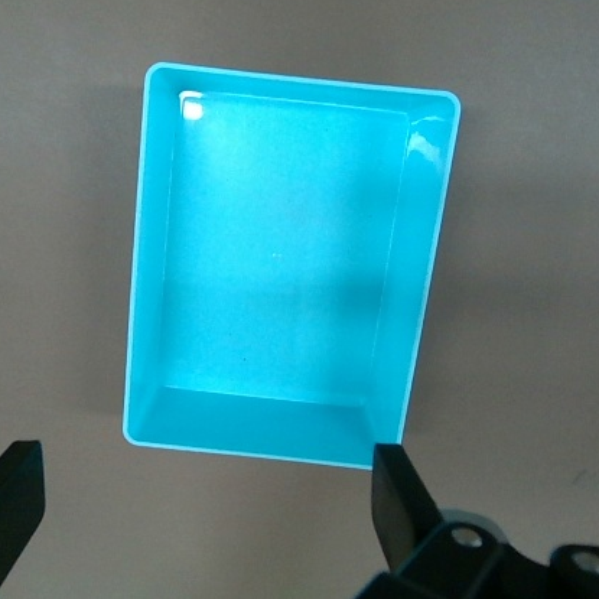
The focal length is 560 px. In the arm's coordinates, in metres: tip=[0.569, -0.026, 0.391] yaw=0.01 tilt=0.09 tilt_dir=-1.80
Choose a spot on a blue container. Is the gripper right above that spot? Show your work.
Blue container: pixel (290, 201)
Where the gripper would land: (240, 257)
Offset right in the image ~ 0.049 m
Offset up in the image ~ 0.055 m
Image right, in the arm's axes = (cos(yaw), sin(yaw)) = (cos(0.01), sin(0.01)) = (1.000, 0.010)
Image up, in the arm's axes = (-sin(yaw), cos(yaw)) = (-0.010, 1.000)
Move = offset right * image right + offset up * image up = 0.049 * (1.000, 0.010) + 0.055 * (-0.010, 1.000) = (0.048, 0.055) m
Target = tip + move = (0.569, -0.026) + (0.048, 0.055) = (0.617, 0.029) m
Distance to move = sqrt(0.048**2 + 0.055**2) = 0.073 m
Lined up (within 0.02 m)? 0.073 >= 0.02, so no
